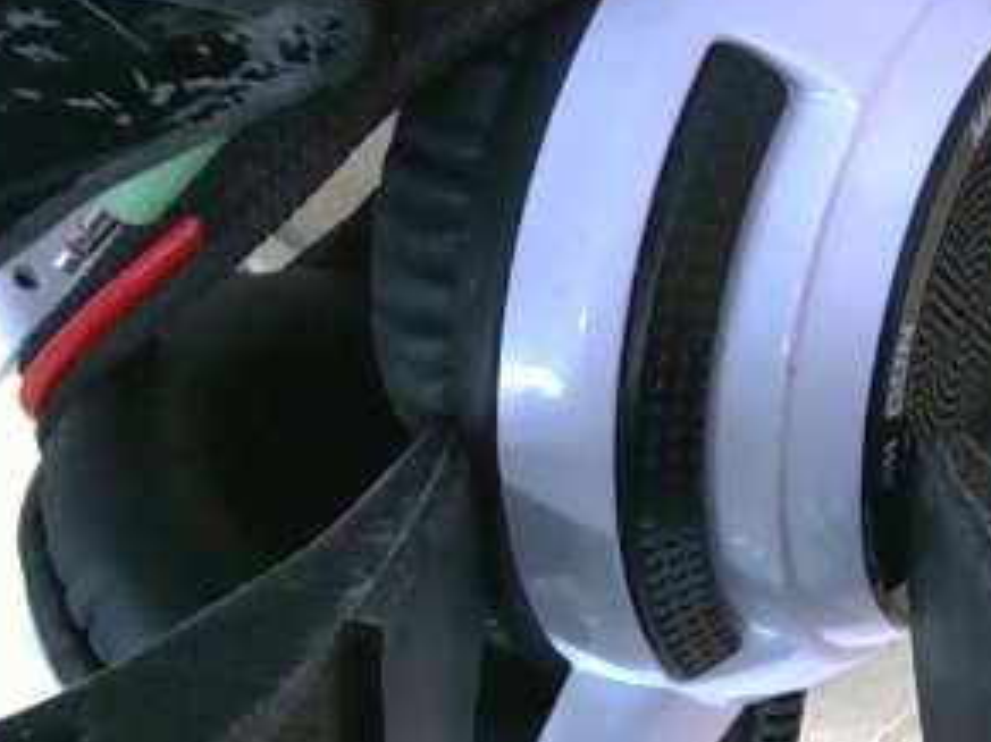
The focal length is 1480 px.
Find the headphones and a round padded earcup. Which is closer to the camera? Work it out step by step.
Headphones: at (703, 270), depth ≈ 12.9 cm
Round padded earcup: at (233, 433), depth ≈ 17.1 cm
Compare the depths: 12.9 < 17.1
Answer: headphones
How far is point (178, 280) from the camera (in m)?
0.165
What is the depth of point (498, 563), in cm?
13.9
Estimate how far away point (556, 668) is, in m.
0.150
